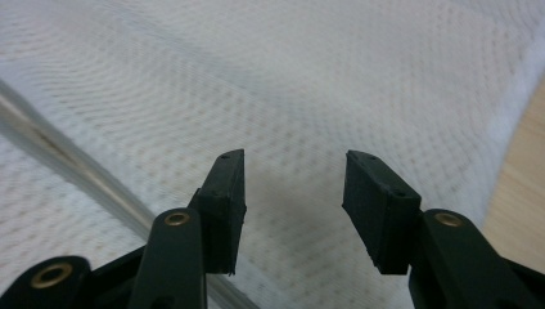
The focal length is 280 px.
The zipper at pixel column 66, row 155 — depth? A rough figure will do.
About 0.14 m.
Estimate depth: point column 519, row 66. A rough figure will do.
About 0.17 m.
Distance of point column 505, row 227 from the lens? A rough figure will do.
About 0.13 m.
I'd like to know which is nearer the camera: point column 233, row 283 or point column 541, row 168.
Point column 233, row 283.
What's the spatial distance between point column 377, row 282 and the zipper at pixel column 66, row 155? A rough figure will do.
About 0.16 m.
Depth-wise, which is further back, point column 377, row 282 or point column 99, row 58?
Point column 99, row 58.
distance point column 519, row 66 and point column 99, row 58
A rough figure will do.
About 0.25 m.
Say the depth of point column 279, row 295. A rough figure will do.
About 0.12 m.
